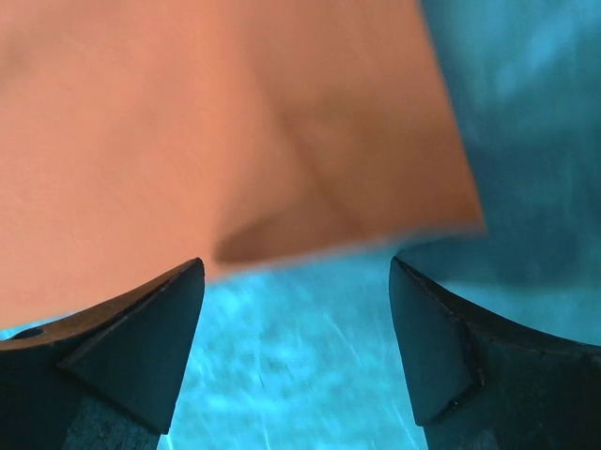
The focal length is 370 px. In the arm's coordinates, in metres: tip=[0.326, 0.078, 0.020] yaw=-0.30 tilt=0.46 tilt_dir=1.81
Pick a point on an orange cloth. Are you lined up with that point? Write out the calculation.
Orange cloth: at (240, 133)
Spot straight below the gripper: (301, 256)
Gap right in the picture: about -0.022 m
Gap up in the picture: about 0.052 m
Picture right, in the arm's axes = (cos(yaw), sin(yaw)) = (cos(-0.30), sin(-0.30)) = (0.955, -0.296)
Picture up, in the arm's axes = (-sin(yaw), cos(yaw)) = (0.296, 0.955)
Move = gap right * picture right + gap up * picture up = -0.022 * (0.955, -0.296) + 0.052 * (0.296, 0.955) = (-0.006, 0.056) m
Goal = tip + move = (0.326, 0.078) + (-0.006, 0.056) = (0.320, 0.134) m
Distance to move = sqrt((-0.006)^2 + 0.056^2) = 0.056 m
Lined up (within 0.02 m)? 0.056 >= 0.02, so no
